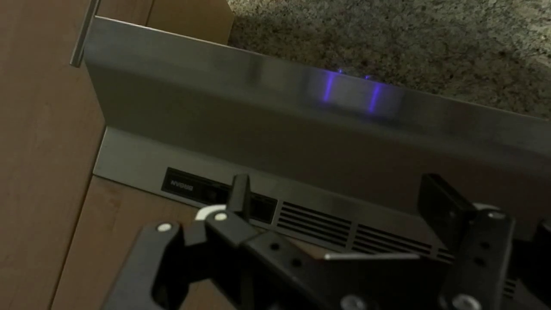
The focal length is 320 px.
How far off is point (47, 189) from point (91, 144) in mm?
83

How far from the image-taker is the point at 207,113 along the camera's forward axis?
0.289 metres

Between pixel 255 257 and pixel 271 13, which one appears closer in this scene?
pixel 255 257

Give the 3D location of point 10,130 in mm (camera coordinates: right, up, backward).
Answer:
(-350, 33, -413)

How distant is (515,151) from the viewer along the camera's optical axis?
0.224 m

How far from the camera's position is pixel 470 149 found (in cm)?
22.9

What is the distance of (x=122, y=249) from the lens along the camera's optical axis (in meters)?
0.398

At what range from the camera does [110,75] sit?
0.279m

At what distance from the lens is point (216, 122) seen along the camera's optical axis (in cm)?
29.9

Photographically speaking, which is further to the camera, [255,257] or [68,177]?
[68,177]

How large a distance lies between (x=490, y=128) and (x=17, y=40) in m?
0.546

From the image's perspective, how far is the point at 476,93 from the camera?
64.5 cm

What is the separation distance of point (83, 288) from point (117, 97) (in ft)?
0.844

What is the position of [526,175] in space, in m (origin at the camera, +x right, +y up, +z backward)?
(0.179, -0.014, -0.227)

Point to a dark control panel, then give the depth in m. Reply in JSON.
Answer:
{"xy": [183, 184], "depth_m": 0.391}

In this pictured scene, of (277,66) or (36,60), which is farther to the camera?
(36,60)

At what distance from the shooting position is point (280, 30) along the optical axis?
27.80 inches

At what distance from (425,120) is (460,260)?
0.537 ft
